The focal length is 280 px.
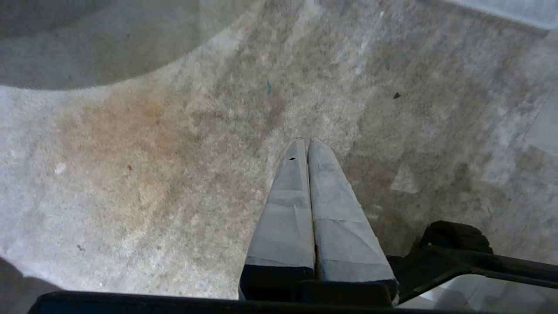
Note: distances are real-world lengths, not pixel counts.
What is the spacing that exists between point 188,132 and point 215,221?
19.1cm

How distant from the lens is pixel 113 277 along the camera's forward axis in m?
0.601

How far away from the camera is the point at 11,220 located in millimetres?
587

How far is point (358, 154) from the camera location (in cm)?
56.3

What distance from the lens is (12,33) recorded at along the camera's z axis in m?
0.538

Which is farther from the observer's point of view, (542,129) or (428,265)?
(542,129)

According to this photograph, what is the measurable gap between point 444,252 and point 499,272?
0.061 m

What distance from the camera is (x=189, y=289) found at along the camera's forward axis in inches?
23.73

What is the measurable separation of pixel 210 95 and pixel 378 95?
328 millimetres

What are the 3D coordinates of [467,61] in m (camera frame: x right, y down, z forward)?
(0.362, -0.192, 0.535)

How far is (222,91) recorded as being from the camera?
1.795ft

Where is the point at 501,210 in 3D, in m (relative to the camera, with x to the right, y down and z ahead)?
(0.458, 0.103, 0.577)

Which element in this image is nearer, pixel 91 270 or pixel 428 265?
pixel 428 265

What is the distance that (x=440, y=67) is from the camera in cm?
53.7

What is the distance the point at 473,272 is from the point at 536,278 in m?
0.081

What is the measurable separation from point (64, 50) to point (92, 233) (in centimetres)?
37.5

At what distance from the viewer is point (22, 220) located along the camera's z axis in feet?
1.926

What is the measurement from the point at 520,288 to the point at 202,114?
21.66 inches

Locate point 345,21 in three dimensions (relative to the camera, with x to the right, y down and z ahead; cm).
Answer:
(12.2, -26.4, 52.7)

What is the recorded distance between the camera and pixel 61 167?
1.876ft

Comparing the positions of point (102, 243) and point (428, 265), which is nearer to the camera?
point (428, 265)
